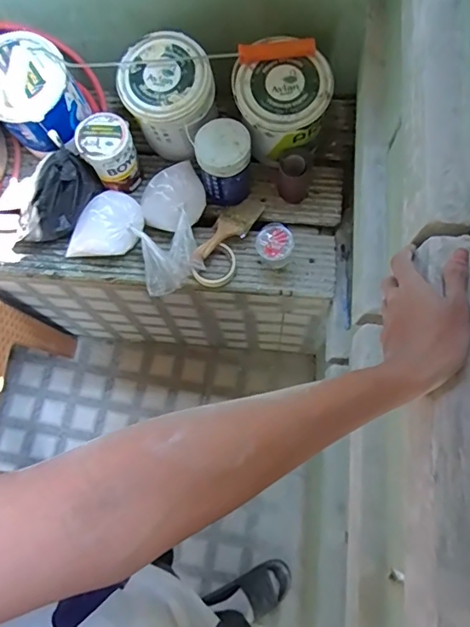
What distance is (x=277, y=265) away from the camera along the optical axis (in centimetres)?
105.9

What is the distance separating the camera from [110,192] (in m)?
1.066

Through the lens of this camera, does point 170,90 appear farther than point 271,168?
No

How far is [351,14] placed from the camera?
2.947 feet

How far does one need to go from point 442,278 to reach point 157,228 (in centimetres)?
72.7

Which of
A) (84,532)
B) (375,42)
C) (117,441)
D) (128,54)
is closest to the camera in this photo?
(84,532)

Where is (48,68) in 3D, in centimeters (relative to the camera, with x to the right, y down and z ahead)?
(-36.7, -48.3, 97.3)

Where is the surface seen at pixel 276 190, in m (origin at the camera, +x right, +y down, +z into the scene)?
(0.093, -0.277, 1.112)

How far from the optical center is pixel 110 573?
28.5cm

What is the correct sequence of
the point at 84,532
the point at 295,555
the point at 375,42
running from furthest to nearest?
the point at 295,555 → the point at 375,42 → the point at 84,532

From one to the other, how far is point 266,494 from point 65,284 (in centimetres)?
86.8

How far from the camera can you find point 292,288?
1042mm

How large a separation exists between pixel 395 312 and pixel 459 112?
22.2 centimetres

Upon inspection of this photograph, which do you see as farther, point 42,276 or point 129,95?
point 42,276

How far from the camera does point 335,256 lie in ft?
3.484

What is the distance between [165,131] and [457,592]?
36.22 inches

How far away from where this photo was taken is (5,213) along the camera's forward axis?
3.623 feet

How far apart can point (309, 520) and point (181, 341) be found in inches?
25.07

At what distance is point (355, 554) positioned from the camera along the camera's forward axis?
0.666 meters

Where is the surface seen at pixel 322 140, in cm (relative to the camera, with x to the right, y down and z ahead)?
(19.7, -39.2, 111.5)

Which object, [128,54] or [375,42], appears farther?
[128,54]

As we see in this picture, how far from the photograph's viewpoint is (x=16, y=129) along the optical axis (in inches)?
41.06

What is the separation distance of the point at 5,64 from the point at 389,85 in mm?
740
